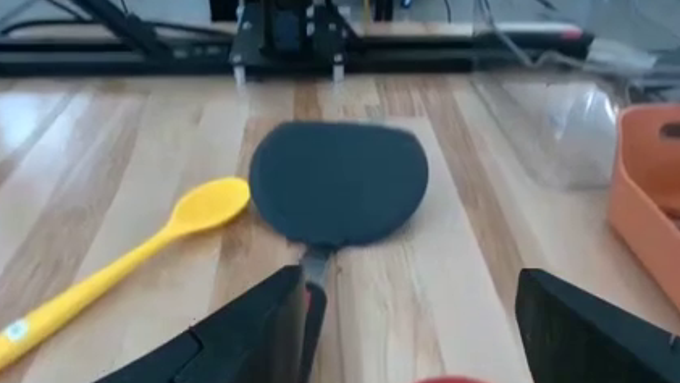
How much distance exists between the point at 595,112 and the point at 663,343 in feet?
1.166

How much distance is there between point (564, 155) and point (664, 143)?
70 mm

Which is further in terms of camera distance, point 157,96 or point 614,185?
point 157,96

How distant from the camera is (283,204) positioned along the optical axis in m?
0.374

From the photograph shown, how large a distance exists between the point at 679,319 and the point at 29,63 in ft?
2.082

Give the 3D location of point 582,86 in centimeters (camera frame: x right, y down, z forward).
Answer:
(17.7, -7.7, 37.8)

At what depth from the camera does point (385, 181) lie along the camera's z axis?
37.7 centimetres

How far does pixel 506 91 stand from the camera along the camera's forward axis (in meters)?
0.488

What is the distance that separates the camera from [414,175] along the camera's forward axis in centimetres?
37.9

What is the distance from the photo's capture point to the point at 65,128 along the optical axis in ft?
1.611

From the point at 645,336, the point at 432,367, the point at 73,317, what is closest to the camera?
the point at 645,336

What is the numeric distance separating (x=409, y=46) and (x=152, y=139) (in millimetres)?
320

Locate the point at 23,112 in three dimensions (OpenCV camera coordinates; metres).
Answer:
(-0.302, -0.076, 0.517)

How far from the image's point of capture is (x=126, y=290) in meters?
0.324

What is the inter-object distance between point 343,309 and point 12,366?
17.8cm

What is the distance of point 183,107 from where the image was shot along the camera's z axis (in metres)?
0.527

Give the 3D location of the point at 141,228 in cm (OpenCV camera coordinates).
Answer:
(-13.8, 2.6, 37.3)

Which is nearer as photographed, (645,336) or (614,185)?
(645,336)

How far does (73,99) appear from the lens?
1.766 ft

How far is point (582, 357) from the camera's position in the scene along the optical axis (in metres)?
0.078

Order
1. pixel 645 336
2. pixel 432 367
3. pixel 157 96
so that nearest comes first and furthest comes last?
pixel 645 336 → pixel 432 367 → pixel 157 96

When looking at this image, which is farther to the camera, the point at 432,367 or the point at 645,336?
the point at 432,367

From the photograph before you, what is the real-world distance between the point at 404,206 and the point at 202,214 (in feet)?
0.455
